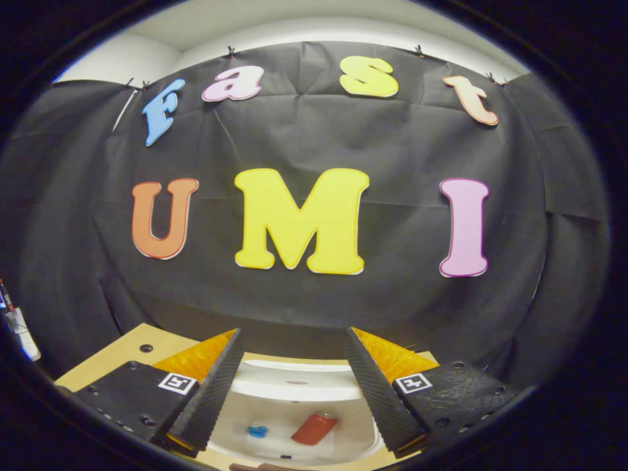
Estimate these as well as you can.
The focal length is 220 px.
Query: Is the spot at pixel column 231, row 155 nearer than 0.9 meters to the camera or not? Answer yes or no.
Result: yes
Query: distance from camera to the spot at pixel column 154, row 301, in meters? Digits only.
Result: 0.572
